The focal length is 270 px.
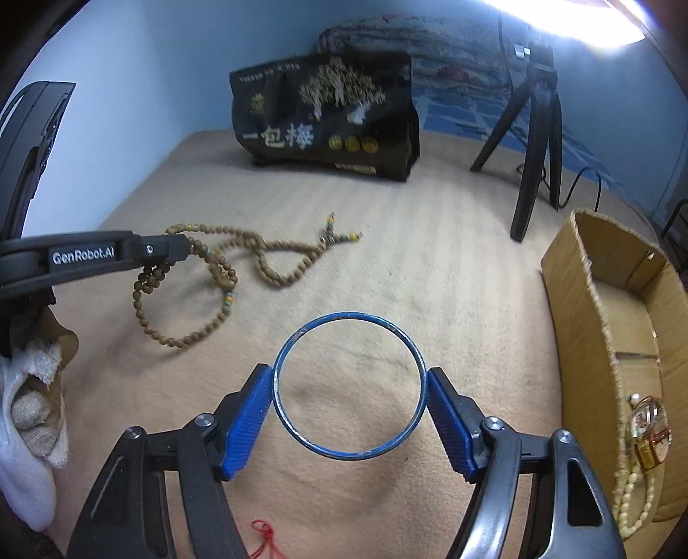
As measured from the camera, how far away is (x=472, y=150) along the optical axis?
1.036 ft

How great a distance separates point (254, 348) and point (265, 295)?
0.04 meters

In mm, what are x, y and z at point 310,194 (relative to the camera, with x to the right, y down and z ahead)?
(-37, -108, 257)

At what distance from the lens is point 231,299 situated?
0.18 m

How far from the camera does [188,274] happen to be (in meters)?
0.20

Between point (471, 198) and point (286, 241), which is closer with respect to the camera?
point (286, 241)

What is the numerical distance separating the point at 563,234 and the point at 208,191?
0.38 meters

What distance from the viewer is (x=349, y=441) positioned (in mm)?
125

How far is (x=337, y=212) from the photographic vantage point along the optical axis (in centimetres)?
23.5

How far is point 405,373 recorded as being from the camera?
0.476 feet

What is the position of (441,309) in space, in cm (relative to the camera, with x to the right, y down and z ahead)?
(6.3, 0.7, 16.8)

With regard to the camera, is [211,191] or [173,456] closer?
[173,456]

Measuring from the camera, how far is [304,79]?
20.7 cm

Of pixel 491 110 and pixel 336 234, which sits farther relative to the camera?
pixel 491 110

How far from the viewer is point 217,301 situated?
18.6 centimetres

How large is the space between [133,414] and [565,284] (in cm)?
31.7

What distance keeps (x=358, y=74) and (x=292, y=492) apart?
0.33m
